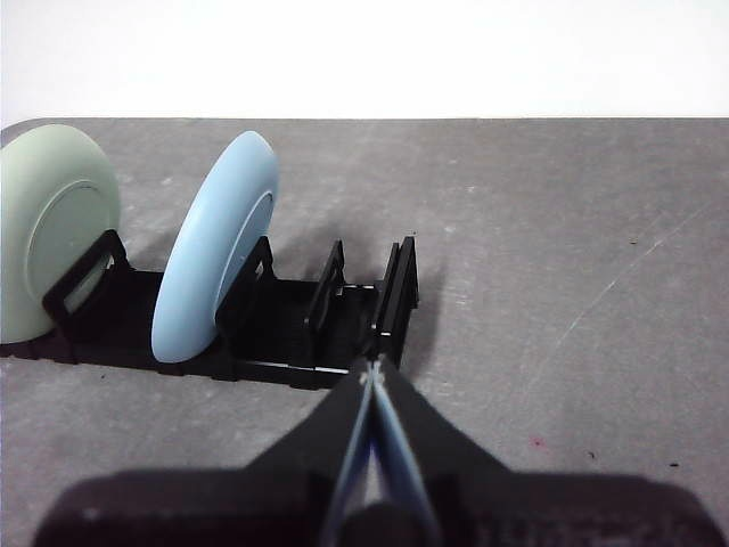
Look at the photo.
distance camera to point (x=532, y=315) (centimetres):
46.9
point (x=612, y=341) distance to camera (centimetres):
43.8
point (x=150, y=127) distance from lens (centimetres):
86.9
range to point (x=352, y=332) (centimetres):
46.6
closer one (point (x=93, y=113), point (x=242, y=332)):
point (x=242, y=332)
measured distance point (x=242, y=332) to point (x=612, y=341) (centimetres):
32.0
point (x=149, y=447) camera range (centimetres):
40.5
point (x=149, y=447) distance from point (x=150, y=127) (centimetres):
63.3
